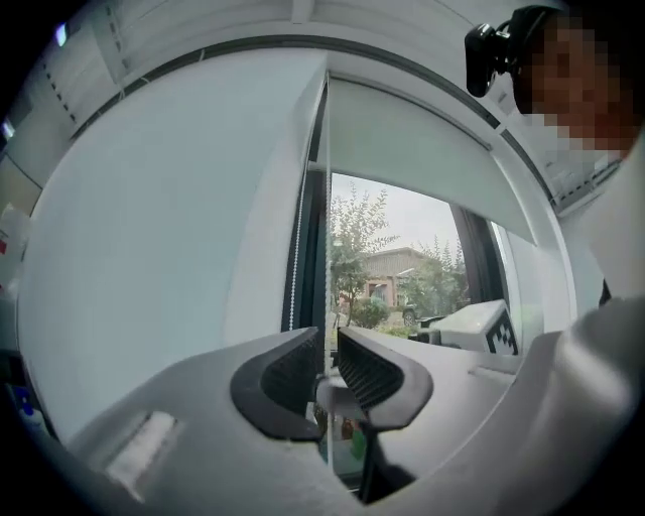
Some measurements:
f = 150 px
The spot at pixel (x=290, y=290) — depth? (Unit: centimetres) Depth: 27.9 centimetres.
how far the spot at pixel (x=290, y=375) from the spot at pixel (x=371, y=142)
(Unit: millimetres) My estimate is 527 millimetres.
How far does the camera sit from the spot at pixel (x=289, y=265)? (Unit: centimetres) Close to 29.2 centimetres.
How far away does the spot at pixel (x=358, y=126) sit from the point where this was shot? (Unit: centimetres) About 37.8 centimetres from the camera.
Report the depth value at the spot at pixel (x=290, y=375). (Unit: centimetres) 6.8 centimetres, roughly.
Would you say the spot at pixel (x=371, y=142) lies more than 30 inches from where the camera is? no
